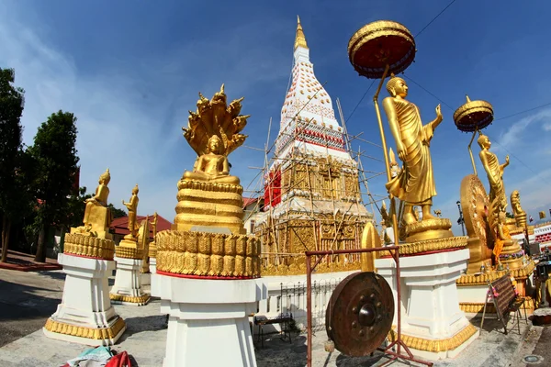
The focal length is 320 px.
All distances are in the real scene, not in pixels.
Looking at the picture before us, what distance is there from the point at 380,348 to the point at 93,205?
634 centimetres

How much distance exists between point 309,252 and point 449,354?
2.89 meters

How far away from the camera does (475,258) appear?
27.6 ft

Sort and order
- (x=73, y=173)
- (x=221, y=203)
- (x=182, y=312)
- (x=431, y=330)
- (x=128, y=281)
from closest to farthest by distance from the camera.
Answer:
1. (x=182, y=312)
2. (x=221, y=203)
3. (x=431, y=330)
4. (x=128, y=281)
5. (x=73, y=173)

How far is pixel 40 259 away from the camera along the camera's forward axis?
57.4 ft

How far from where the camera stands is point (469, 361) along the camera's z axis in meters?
4.66

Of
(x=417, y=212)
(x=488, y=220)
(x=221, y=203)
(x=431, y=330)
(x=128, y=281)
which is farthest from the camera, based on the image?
(x=128, y=281)

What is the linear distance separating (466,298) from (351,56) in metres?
6.28

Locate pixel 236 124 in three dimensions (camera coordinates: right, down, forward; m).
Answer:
(-0.61, -0.92, 5.02)

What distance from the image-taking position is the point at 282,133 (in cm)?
2017

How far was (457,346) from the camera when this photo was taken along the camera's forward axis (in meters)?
4.99

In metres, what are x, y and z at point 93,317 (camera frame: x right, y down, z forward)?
(-3.43, 2.53, 6.07)

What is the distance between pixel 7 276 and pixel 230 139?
11308mm

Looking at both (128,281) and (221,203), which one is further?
(128,281)

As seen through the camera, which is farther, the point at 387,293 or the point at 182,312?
the point at 387,293

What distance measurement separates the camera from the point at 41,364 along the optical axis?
461 centimetres

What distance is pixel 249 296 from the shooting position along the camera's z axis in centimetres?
348

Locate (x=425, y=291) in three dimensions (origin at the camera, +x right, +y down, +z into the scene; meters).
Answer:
(2.46, 1.77, 5.28)

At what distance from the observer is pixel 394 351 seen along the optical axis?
5.06 meters

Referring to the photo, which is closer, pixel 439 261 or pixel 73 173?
pixel 439 261

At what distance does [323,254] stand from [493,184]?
9257mm

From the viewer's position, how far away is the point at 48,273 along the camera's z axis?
46.6ft

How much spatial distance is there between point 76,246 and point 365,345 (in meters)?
5.57
